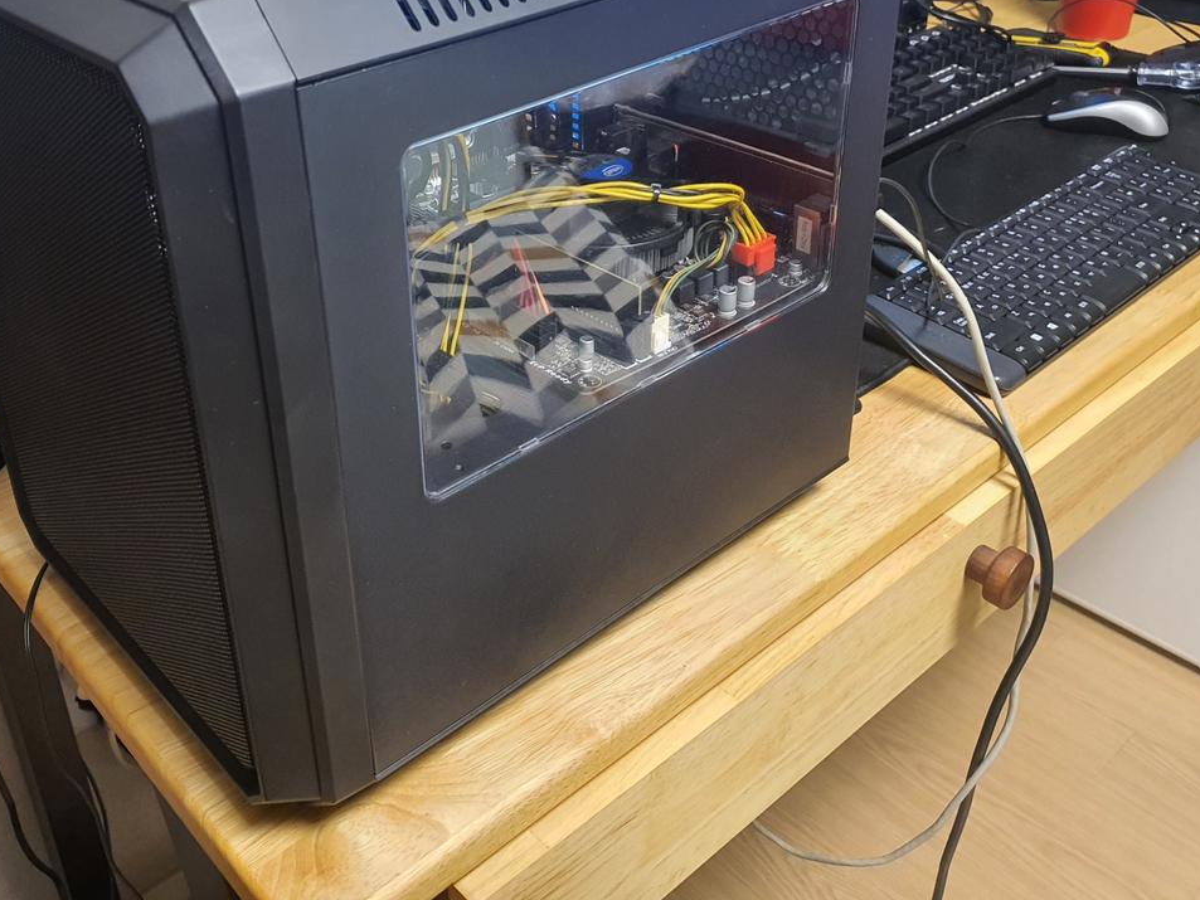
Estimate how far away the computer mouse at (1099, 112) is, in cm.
105.8
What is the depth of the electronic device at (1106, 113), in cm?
105.8
